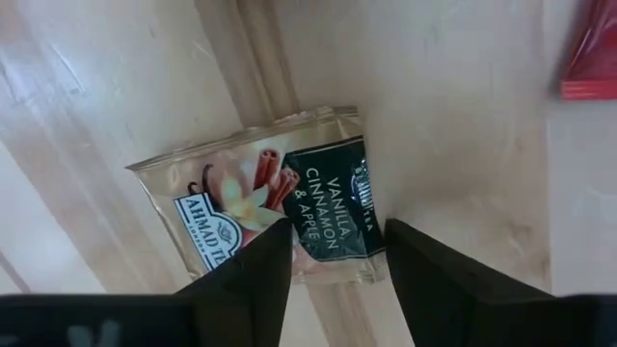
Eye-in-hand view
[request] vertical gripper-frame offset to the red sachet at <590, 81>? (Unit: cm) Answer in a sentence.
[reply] Go 5.0 centimeters up.
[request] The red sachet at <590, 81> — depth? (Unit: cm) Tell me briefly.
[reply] Somewhere near 7.9 centimeters.
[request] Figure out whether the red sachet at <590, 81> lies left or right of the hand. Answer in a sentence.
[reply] For the red sachet at <590, 81>, it's right.
